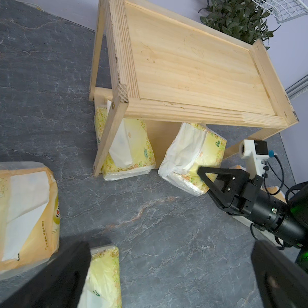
the orange-yellow box at pixel (7, 221) lateral offset from jaws: 220 millimetres to the left
end effector advance needed to reach the orange-yellow box at pixel (7, 221): 109 millimetres
